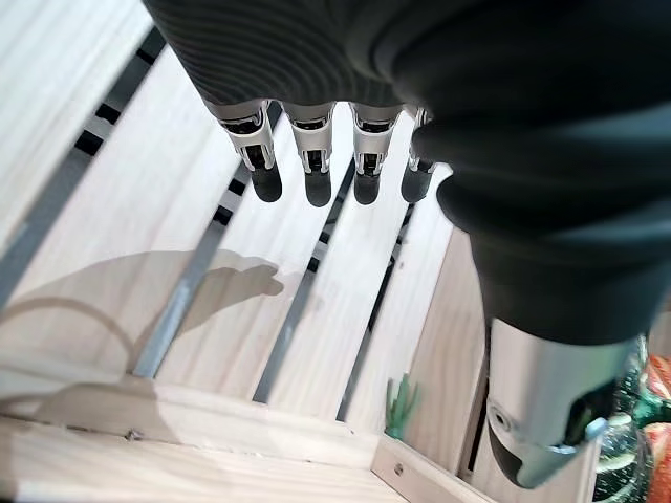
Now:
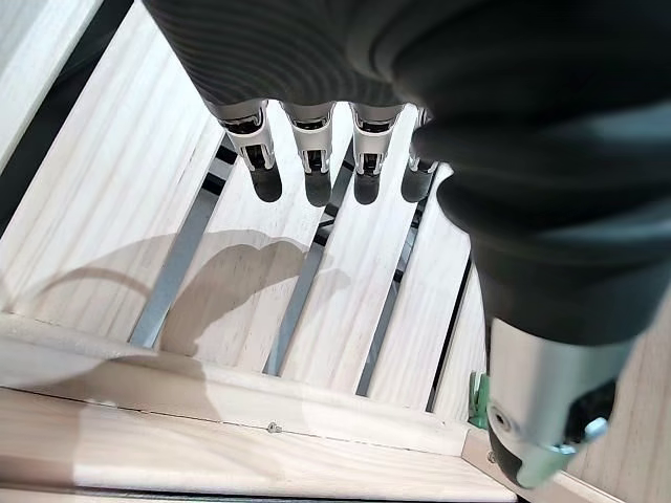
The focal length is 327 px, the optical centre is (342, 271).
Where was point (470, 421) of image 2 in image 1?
[385, 431]
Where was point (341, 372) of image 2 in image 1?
[234, 377]
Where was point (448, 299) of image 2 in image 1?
[364, 302]
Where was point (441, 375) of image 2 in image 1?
[355, 382]
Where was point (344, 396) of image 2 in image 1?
[230, 403]
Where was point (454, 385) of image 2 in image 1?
[369, 392]
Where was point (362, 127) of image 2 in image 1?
on the gripper
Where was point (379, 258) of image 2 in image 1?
[285, 254]
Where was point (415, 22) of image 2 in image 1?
on the gripper
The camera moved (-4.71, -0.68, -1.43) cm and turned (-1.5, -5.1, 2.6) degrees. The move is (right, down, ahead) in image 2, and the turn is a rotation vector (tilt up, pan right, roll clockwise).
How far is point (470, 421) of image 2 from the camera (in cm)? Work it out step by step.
Same point in image 1: (385, 431)
Lens distortion: small
Without the rotation = (385, 431) rotated by (1.5, 5.1, -2.6) degrees = (421, 420)
Shift in x = 421 - 470 = -49 px
Pixels from centre = 421 - 342 = 79 px
Depth = (focal length * move right - pixels from centre * move ahead) / shift = (327 * (-4.71) - 79 * (-1.43)) / (-49) = (-1540.17 - (-112.97)) / (-49) = -1427.2 / (-49) = 29.1 cm
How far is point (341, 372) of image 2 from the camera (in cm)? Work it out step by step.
Same point in image 1: (234, 377)
Lens distortion: small
Without the rotation = (234, 377) rotated by (1.5, 5.1, -2.6) degrees = (271, 369)
Shift in x = 271 - 341 = -70 px
Pixels from centre = 271 - 342 = -71 px
Depth = (focal length * move right - pixels from centre * move ahead) / shift = (327 * (-4.71) - (-71) * (-1.43)) / (-70) = (-1540.17 - 101.53) / (-70) = -1641.7 / (-70) = 23.5 cm
